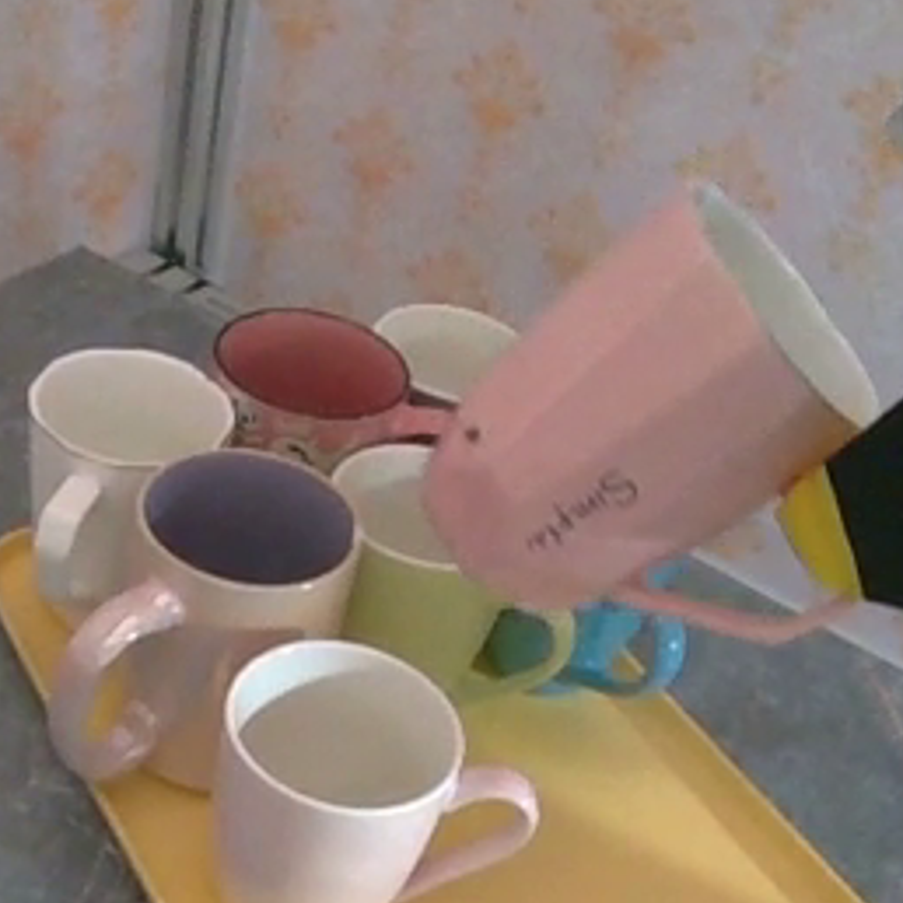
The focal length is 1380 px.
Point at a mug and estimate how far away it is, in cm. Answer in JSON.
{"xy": [246, 544], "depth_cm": 53.8}
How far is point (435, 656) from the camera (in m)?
0.572
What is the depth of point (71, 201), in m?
0.868
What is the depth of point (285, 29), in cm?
84.1
